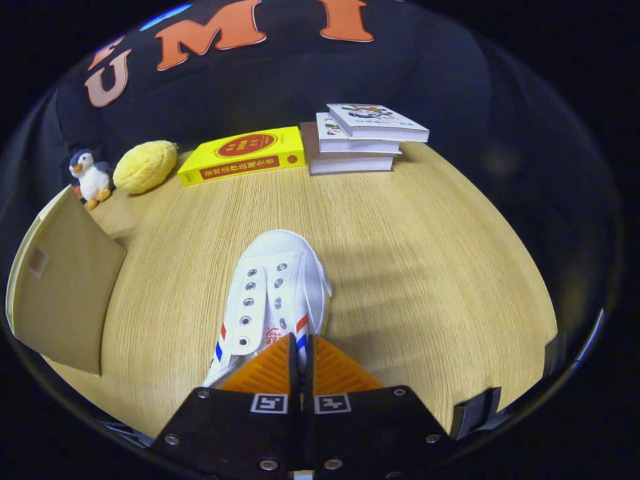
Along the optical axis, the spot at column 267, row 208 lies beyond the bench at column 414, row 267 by 9 cm.
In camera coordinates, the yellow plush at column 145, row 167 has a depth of 34 cm.
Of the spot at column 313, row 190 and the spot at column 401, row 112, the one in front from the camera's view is the spot at column 313, row 190.
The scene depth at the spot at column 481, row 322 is 17 cm.
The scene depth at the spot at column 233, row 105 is 52 cm.
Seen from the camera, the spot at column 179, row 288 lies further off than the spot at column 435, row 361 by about 7 cm.
